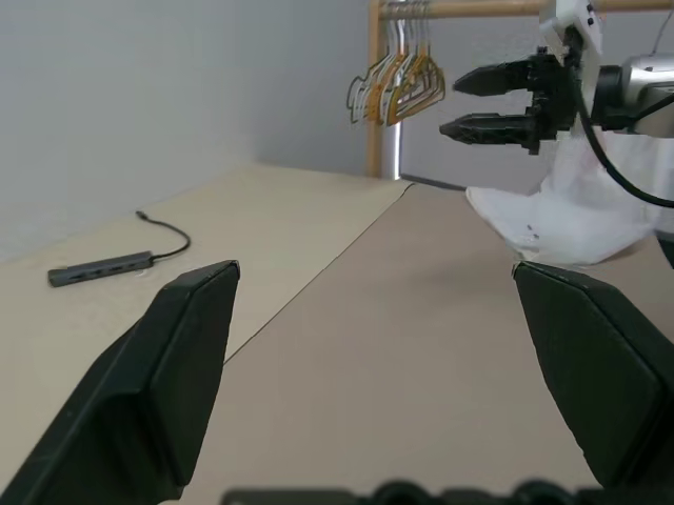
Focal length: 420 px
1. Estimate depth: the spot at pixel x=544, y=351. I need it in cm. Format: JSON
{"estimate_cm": 9.1}
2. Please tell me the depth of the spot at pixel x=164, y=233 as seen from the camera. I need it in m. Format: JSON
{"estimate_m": 0.631}
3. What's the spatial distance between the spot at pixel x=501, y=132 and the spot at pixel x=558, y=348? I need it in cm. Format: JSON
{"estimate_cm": 29.7}
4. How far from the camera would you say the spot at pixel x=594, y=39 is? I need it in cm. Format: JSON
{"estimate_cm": 28.3}
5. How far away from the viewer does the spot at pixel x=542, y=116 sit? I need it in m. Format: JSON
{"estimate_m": 0.331}
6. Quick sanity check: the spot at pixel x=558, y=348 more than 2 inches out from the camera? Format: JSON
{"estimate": true}
